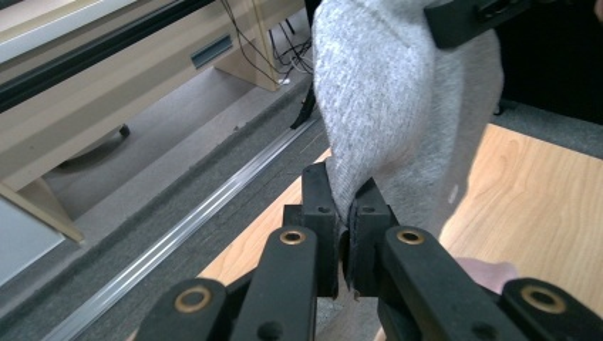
Where along the depth axis is the spot at (31, 274), counting from the camera? Answer in a sentence.
The spot at (31, 274) sits 1.13 m from the camera.
How far back from the lens is the spot at (272, 142)? Answer in a sentence.
In this image, the depth of the spot at (272, 142) is roughly 1.44 m.
Find the distance between the spot at (141, 66) and the camera. Answer in a sentence.
The spot at (141, 66) is at a depth of 1.14 m.
What distance is the spot at (185, 166) from the camera at? Answer in a sentence.
Seen from the camera, the spot at (185, 166) lies at a depth of 1.42 m.
Depth estimate for the spot at (300, 37), please. Answer in a sentence.
The z-distance from the camera to the spot at (300, 37) is 2.05 m.
Find the real distance, not the image one, between the spot at (272, 142) and the spot at (31, 274). Answer in a sentence.
The actual distance between the spot at (272, 142) and the spot at (31, 274) is close to 1.05 m.
How much more distant than the spot at (287, 247) is the spot at (168, 181)? Answer in a sentence.
The camera's distance to the spot at (168, 181) is greater than its distance to the spot at (287, 247) by 1.31 m.
